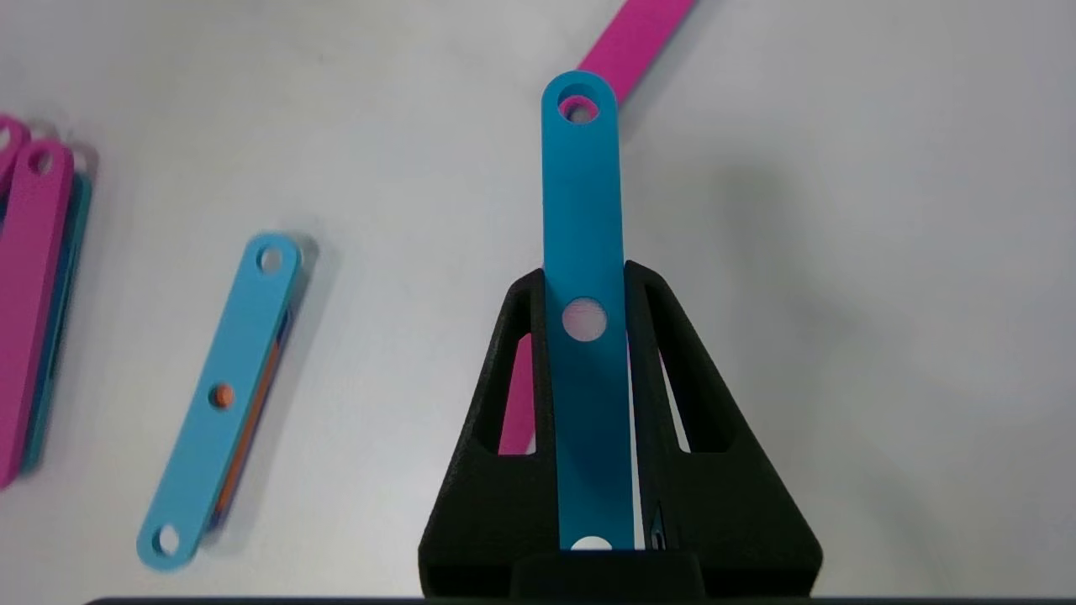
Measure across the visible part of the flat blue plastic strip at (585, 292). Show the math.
True span ≈ 10.5 cm
Opposite edges: (573, 70), (600, 536)
Span in pixels = √((600 − 573)² + (536 − 70)²) = 467 px
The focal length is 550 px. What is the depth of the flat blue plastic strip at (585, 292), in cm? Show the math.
Depth = focal length × true span / span in pixels = 550 × 10.5 / 467 = 12.4 cm
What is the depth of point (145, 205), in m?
0.21
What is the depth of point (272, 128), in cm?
21.0
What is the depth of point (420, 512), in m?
0.19
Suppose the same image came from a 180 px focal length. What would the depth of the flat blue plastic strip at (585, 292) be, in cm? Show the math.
Depth = focal length × true span / span in pixels = 180 × 10.5 / 467 = 4.0 cm
